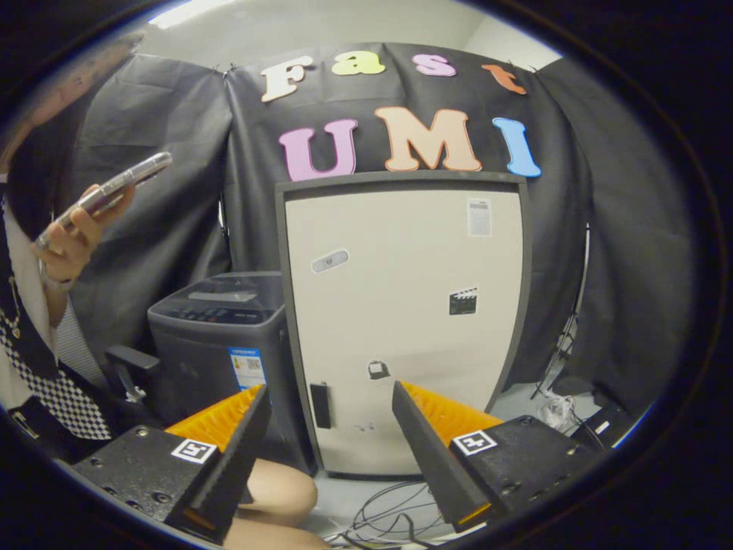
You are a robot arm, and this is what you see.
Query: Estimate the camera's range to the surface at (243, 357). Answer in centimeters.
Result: About 34 cm
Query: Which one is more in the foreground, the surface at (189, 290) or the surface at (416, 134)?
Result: The surface at (189, 290)
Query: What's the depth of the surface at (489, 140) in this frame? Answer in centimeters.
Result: About 67 cm
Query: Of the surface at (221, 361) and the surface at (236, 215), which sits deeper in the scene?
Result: The surface at (236, 215)
